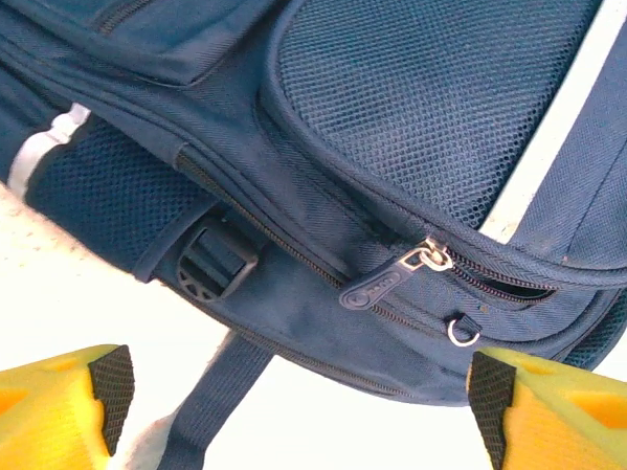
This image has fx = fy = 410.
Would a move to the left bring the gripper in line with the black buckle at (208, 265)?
yes
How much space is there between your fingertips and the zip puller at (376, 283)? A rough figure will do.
66 mm
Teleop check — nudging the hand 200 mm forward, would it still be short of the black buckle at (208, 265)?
no
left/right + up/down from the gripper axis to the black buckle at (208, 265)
43 mm left; 37 mm down
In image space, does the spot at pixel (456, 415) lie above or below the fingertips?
below
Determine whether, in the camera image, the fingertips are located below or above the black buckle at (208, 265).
below
